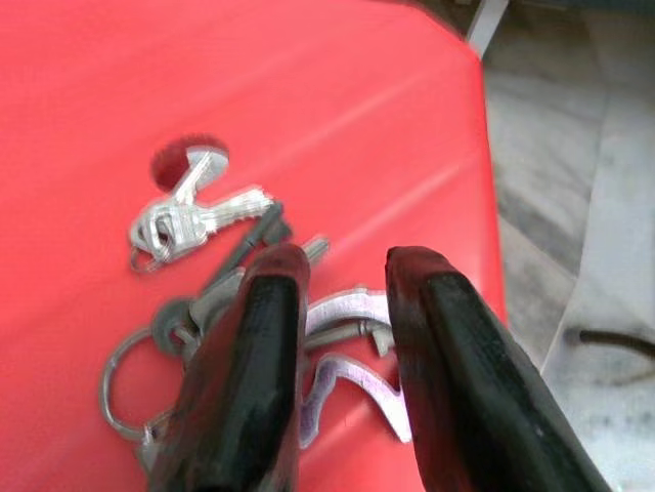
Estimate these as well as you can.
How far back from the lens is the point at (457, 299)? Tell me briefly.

The point at (457, 299) lies at roughly 0.066 m from the camera.

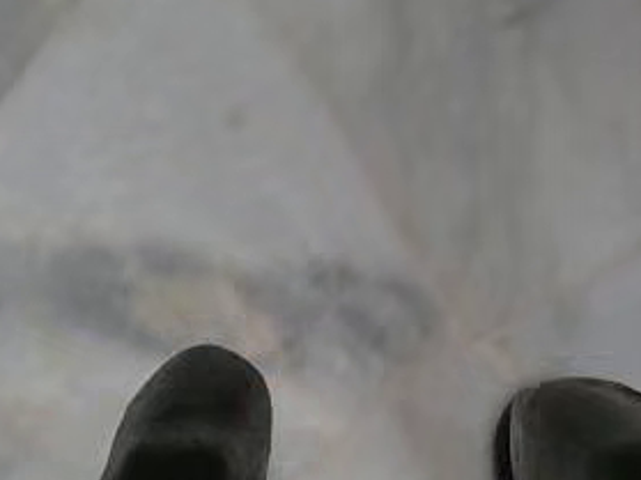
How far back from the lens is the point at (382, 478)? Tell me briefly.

The point at (382, 478) lies at roughly 0.615 m from the camera.

